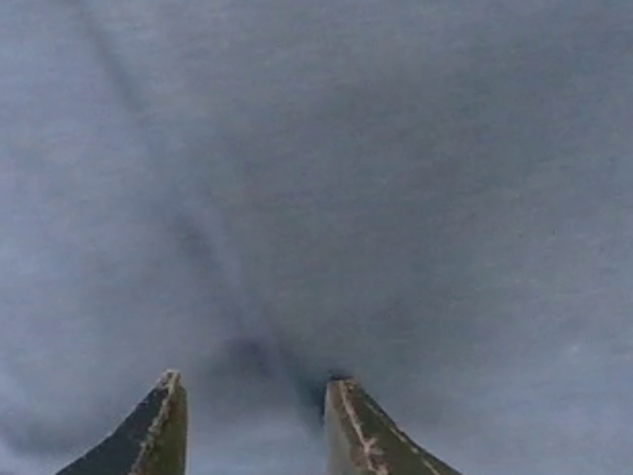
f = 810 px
**Would you say the point at (623, 3) or the point at (617, 457) is farther from the camera? Reply in plain English.**
The farther one is the point at (617, 457).

**Find the distance between the point at (366, 463) and the camera. Reply in plain English.**
It's about 9.9 cm away.

**Could you estimate how far the point at (457, 105) is from the camera? Reply in plain English.**
Maybe 13.3 cm.

**Need depth of the point at (245, 397) from the camera. Reply in plain English.**
Depth: 17.6 cm.

**Depth reading at the point at (582, 120)? Reply in plain English.**
It's roughly 13.0 cm from the lens.

**Please estimate how far the point at (245, 397) lies from the point at (617, 457). Reply in plain English.**
Roughly 7.8 cm.

**Find the depth of the point at (613, 1). Reply in plain English.**
Approximately 12.0 cm.

**Distance from the point at (366, 463) to the point at (613, 1)? Reply in plain English.**
Around 7.5 cm.

